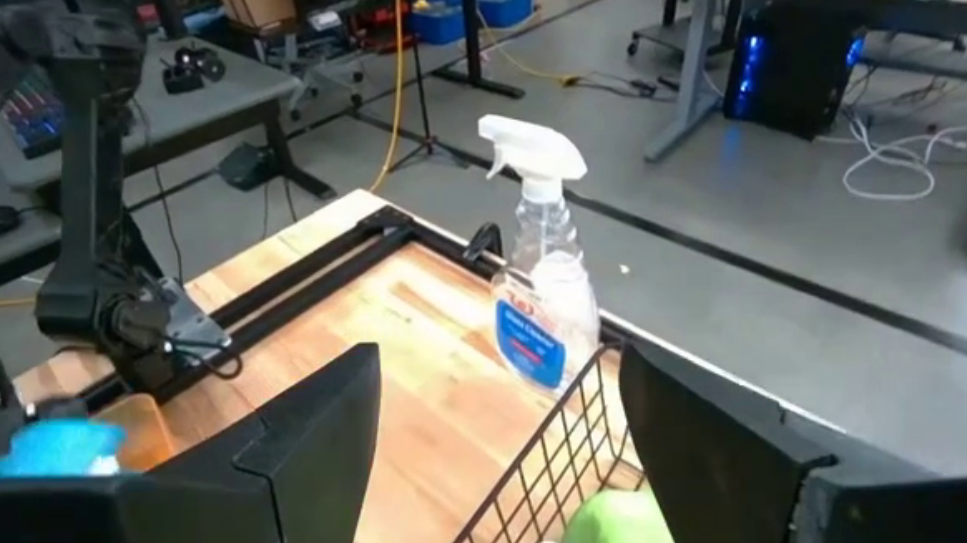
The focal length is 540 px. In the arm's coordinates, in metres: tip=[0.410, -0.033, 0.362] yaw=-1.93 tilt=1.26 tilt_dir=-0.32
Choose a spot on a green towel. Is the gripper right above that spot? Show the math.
Green towel: at (618, 538)
Going straight down, the gripper lands: below the picture
Gap right in the picture ~ 0.055 m
Gap up in the picture ~ 0.075 m
Picture right, in the arm's axes = (cos(yaw), sin(yaw)) = (cos(-1.93), sin(-1.93)) = (-0.352, -0.936)
Picture up, in the arm's axes = (-sin(yaw), cos(yaw)) = (0.936, -0.352)
Move = gap right * picture right + gap up * picture up = 0.055 * (-0.352, -0.936) + 0.075 * (0.936, -0.352) = (0.051, -0.078) m
Target = tip + move = (0.410, -0.033) + (0.051, -0.078) = (0.461, -0.111) m
Length of the move = sqrt(0.051**2 + (-0.078)**2) = 0.093 m
Lined up (within 0.02 m)? 0.093 >= 0.02, so no
